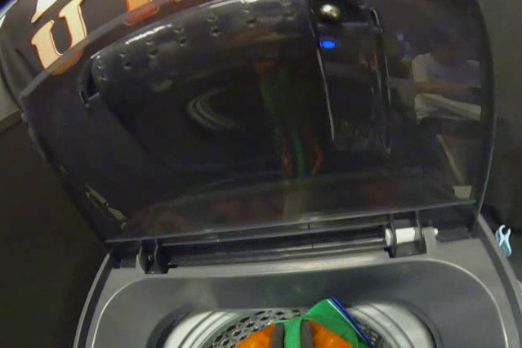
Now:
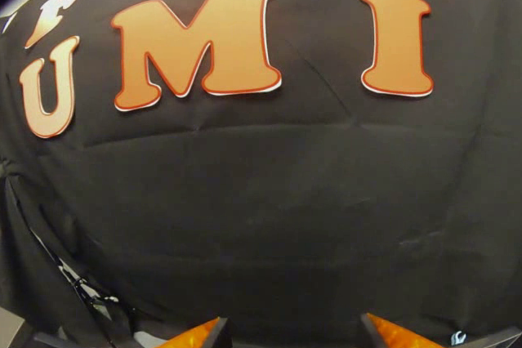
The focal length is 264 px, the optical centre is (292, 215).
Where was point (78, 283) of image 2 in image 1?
[107, 206]
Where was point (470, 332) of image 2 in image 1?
[513, 227]
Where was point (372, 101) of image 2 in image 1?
out of view
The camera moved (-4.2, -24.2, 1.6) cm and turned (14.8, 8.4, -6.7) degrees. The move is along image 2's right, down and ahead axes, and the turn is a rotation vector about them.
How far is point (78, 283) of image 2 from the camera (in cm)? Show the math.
In image 1: (107, 206)
Lens distortion: too large to triangulate
Depth ≈ 77.1 cm
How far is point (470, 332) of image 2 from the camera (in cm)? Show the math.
In image 1: (513, 227)
Lens distortion: too large to triangulate
Depth ≈ 84.2 cm
